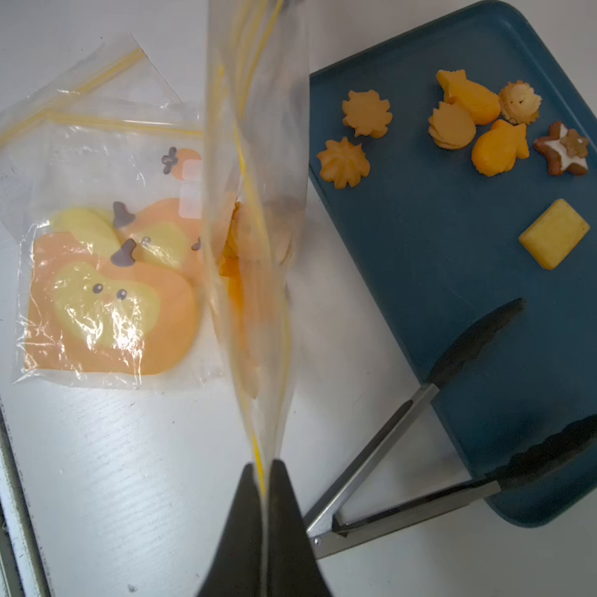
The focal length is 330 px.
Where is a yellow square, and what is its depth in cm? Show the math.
Position in the image: (557, 231)
Edge pixels: (533, 256), (577, 212)
Span in the image = √((577 - 533)² + (256 - 212)²) = 62 px
True span ≈ 5.5 cm
Depth = focal length × true span / span in the image = 330 × 5.5 / 62 = 29.3 cm
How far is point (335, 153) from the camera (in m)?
0.29
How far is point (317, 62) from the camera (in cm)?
31.5
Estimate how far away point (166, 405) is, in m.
0.25
